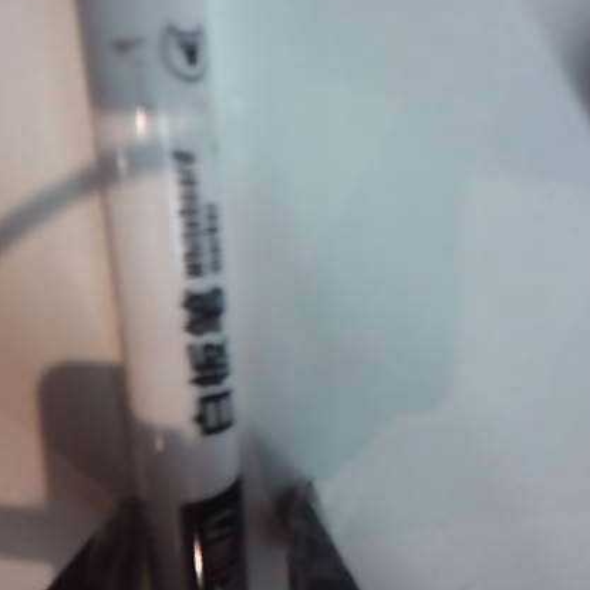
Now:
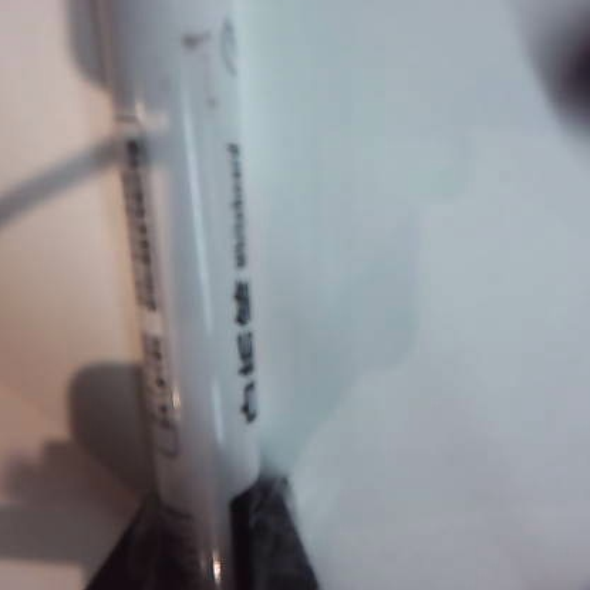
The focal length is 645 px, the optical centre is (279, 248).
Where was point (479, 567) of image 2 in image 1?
out of view
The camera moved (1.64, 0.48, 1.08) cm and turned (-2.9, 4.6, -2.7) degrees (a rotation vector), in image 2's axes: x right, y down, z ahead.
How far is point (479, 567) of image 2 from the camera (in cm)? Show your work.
Match in image 1: out of view, so can't triangulate
Depth by eye ≈ 9.7 cm
